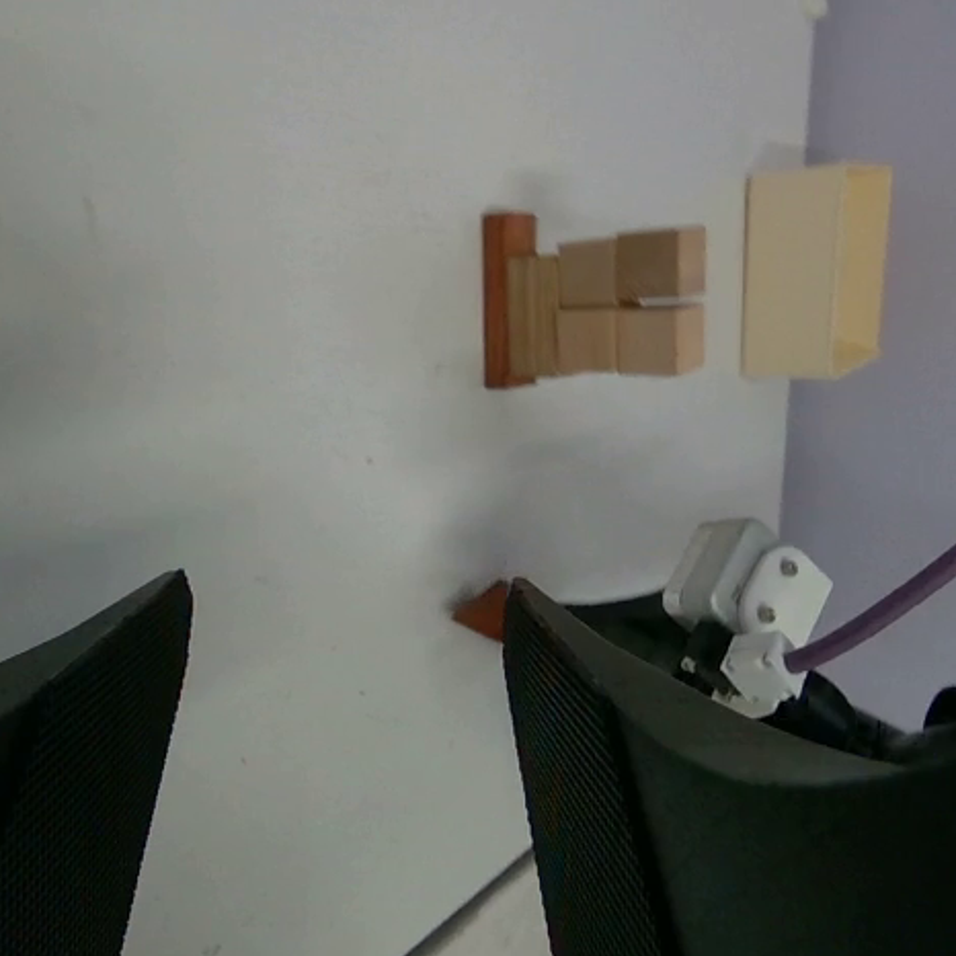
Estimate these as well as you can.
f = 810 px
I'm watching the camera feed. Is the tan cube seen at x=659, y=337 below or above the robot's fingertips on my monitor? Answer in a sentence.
The tan cube seen at x=659, y=337 appears above the robot's fingertips in the image.
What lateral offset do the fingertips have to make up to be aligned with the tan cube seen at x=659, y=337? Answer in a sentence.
Centering the tool tip on the tan cube seen at x=659, y=337 calls for a sideways translation of 13.1 centimeters right.
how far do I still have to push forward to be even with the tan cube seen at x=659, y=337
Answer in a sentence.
To be level with the tan cube seen at x=659, y=337, the gripper must still advance 20.1 centimeters.
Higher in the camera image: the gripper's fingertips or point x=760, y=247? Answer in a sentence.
In the camera image, point x=760, y=247 appears higher than the gripper's fingertips.
